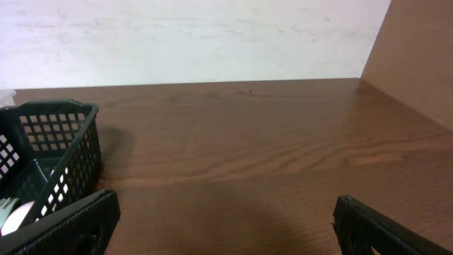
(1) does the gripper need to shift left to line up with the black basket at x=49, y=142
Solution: yep
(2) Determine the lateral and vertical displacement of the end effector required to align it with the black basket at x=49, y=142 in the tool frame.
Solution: 9.9 inches left; 3.3 inches down
